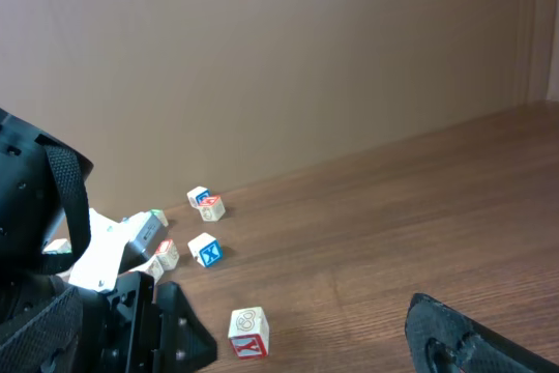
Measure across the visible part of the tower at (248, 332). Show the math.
Actual span ≈ 3.6 cm
Edges: (229, 332), (269, 332)
Span in the image = 269 - 229 = 40 px
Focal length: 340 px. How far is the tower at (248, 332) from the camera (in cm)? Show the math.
Distance from the camera = focal length * actual span / span in the image = 340 * 3.6 / 40 = 30.6 cm
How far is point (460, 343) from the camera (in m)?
0.072
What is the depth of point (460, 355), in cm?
7.2
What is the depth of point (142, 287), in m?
0.207
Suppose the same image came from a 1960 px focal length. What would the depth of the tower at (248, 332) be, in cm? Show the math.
Distance from the camera = focal length * actual span / span in the image = 1960 * 3.6 / 40 = 176.4 cm
